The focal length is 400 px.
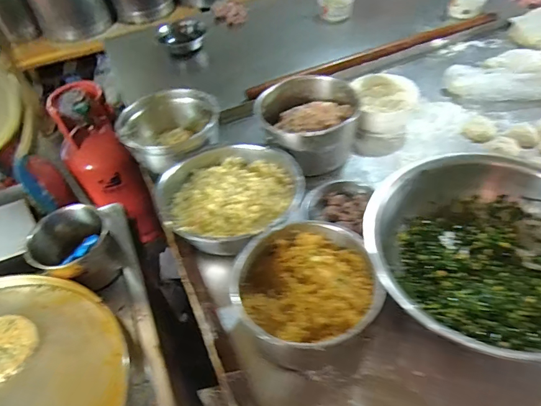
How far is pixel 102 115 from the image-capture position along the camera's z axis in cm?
147.4

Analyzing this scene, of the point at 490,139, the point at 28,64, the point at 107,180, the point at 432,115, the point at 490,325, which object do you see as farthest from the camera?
the point at 28,64

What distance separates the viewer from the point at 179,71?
50.98 inches

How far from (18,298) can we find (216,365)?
1.444 feet

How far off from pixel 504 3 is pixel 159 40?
103.9 centimetres

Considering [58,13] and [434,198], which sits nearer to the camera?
[434,198]

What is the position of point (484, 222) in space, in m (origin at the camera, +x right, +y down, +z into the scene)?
(0.406, 0.039, 0.746)

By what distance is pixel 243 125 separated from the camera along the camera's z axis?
1.048 meters

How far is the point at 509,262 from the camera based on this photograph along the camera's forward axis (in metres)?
0.656

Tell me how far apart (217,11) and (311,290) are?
1.115 meters

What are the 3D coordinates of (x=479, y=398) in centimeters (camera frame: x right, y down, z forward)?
(29.7, 27.9, 53.2)

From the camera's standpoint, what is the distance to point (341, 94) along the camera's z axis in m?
0.878

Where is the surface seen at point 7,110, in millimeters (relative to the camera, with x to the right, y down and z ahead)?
(-616, -210, 1000)

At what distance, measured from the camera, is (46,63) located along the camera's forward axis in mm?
2191

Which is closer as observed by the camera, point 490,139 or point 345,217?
point 345,217

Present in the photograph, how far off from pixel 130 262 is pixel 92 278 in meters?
0.086

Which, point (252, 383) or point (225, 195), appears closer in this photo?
point (252, 383)

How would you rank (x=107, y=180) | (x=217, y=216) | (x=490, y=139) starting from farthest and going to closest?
(x=107, y=180) → (x=490, y=139) → (x=217, y=216)

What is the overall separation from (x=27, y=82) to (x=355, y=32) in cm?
161.4

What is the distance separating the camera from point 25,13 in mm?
2032

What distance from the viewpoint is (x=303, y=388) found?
593 mm

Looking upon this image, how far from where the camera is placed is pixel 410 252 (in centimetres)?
70.1

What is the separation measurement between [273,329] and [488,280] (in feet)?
1.174
